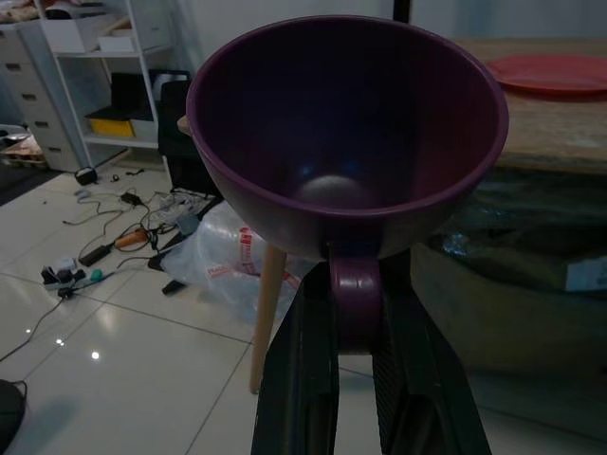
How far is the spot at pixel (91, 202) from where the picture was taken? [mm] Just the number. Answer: 1743
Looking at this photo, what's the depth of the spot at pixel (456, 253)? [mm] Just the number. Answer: 748
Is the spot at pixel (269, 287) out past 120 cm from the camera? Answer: no
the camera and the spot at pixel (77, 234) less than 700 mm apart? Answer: no
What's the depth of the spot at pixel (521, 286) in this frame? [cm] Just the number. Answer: 67
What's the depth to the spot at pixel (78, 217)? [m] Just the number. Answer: 1.64
